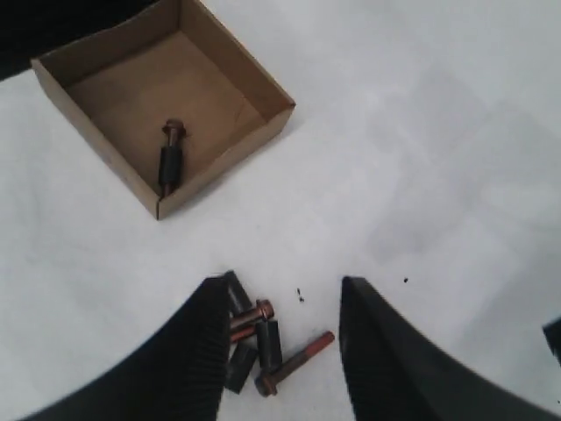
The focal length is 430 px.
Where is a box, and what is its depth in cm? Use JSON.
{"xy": [223, 161], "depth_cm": 35.4}
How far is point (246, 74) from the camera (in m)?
0.392
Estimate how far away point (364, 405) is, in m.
0.095
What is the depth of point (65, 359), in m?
0.306
